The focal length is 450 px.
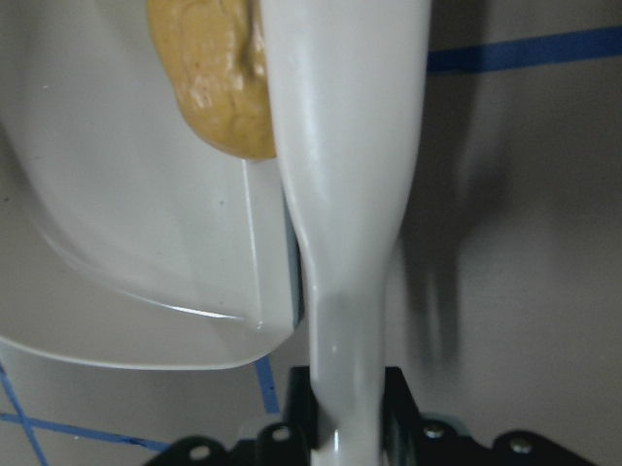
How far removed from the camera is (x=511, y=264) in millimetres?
192

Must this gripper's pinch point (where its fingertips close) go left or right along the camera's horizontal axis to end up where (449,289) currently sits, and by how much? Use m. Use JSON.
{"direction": "right", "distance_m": 0.050}

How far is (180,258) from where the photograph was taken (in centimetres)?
23.4

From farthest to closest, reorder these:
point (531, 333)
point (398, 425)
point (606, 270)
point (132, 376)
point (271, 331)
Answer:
point (132, 376) > point (271, 331) > point (531, 333) > point (606, 270) > point (398, 425)

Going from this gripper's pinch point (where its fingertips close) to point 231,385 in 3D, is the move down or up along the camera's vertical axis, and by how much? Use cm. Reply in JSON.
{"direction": "down", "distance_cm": 3.6}

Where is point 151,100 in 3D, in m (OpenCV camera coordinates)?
(-0.075, -0.059, 0.204)

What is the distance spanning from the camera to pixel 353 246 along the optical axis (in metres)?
0.130

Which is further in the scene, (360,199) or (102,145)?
(102,145)

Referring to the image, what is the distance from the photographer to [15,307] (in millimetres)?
205

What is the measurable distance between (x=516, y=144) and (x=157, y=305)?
0.624 ft

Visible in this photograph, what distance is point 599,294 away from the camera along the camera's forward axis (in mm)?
185

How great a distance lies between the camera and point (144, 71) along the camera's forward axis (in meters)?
0.200

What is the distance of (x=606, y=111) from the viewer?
0.160 meters

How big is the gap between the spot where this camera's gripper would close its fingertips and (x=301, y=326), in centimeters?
8.6

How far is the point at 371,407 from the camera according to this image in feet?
0.451

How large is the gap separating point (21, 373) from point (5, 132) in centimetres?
20.1

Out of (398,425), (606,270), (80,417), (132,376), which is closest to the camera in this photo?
(398,425)

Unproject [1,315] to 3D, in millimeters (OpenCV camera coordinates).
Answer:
(-140, 38, 198)

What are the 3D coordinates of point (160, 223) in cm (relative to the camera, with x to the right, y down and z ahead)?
(-7.9, -0.3, 22.9)

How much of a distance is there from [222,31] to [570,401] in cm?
21.6

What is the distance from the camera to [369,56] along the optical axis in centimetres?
11.7

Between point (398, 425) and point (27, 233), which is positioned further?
point (27, 233)

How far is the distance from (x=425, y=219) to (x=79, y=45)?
0.174m

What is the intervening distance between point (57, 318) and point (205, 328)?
0.228ft

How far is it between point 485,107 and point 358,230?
82mm

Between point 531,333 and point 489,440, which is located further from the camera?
point 489,440

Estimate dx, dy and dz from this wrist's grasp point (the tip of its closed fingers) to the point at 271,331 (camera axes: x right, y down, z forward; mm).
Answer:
(-34, -9, 67)
